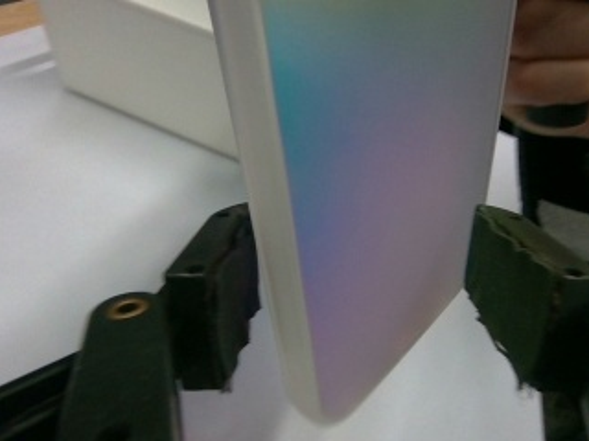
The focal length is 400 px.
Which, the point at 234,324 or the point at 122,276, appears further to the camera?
the point at 122,276

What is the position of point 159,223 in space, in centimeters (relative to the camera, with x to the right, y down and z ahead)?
(-8.4, 0.2, 25.7)

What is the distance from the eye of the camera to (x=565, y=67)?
0.142 meters

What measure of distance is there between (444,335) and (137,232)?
195 millimetres

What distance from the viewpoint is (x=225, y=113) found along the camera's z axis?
283mm

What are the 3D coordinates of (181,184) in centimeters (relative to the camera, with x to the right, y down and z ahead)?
(-7.8, -2.5, 28.6)

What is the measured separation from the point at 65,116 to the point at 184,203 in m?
0.130

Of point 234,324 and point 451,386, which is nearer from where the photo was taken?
point 234,324

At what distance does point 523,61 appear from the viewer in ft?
0.486

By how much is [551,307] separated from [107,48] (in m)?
0.315

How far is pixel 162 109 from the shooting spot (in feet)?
1.004

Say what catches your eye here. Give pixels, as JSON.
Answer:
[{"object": "case", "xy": [370, 184]}]

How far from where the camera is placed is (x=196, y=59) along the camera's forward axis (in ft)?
0.866

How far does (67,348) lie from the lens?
7.61 inches

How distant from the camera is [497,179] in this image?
0.371 m

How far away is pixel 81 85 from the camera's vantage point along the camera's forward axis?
326 millimetres

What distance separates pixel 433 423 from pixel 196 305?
17.3cm

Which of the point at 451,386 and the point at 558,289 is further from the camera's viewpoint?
the point at 451,386
